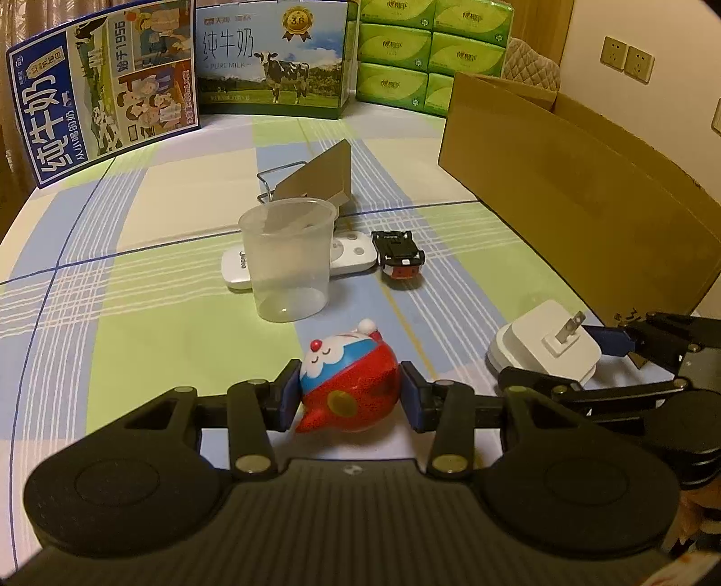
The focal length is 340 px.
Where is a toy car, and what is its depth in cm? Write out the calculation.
Position in the image: (399, 258)
Endpoints: (377, 255), (425, 255)
Span in pixels = 425 - 377 = 48 px
True span ≈ 3.4 cm
Depth = focal length × true span / span in pixels = 340 × 3.4 / 48 = 24.1 cm
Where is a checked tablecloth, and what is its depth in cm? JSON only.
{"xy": [135, 315], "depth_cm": 20.2}
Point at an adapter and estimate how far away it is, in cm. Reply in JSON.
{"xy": [545, 345], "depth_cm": 16.6}
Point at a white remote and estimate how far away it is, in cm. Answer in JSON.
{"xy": [351, 257], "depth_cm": 24.4}
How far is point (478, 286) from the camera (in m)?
0.253
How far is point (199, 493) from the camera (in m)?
0.048
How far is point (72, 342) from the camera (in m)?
0.177
